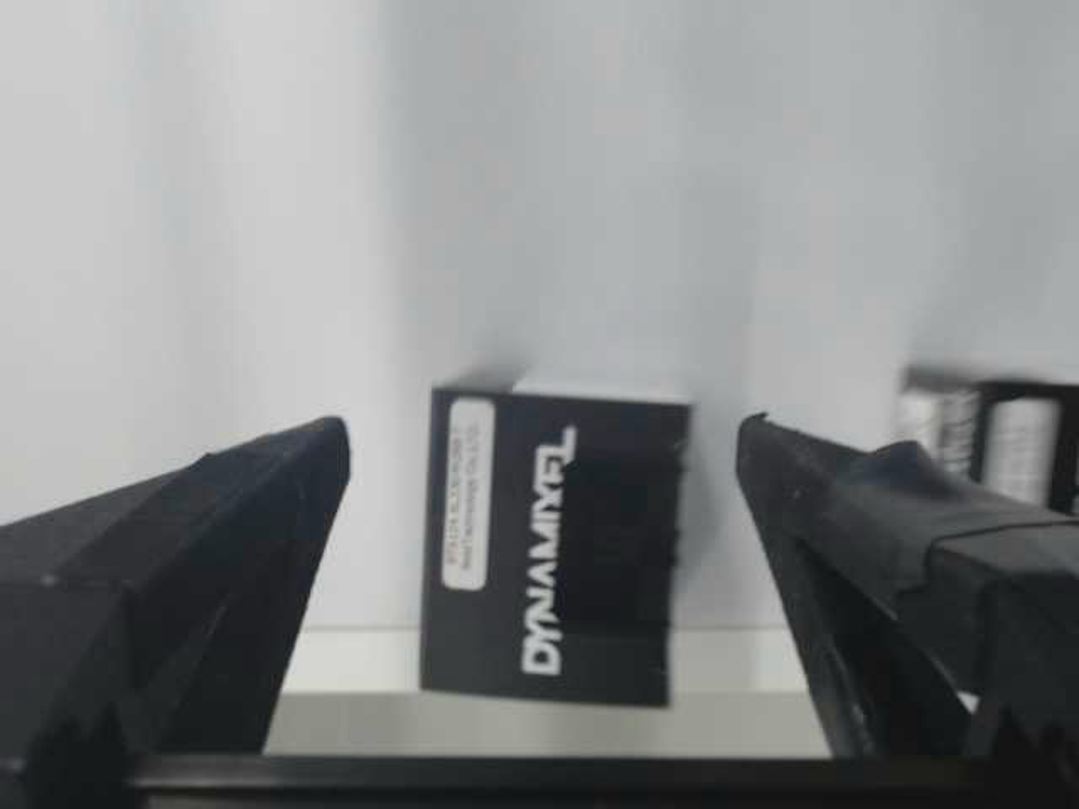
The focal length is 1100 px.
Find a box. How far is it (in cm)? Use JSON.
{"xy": [552, 489], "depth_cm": 20.0}
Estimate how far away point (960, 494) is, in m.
0.112
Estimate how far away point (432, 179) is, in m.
0.247
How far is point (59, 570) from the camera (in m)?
0.090
